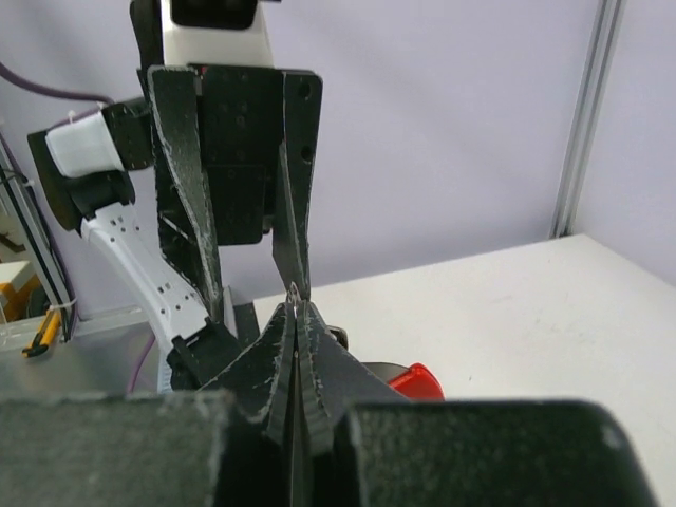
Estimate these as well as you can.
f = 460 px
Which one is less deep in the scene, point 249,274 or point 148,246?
point 148,246
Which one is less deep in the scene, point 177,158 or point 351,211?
point 177,158
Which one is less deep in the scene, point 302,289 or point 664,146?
point 302,289
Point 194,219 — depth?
209 mm
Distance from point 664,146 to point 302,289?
808 mm
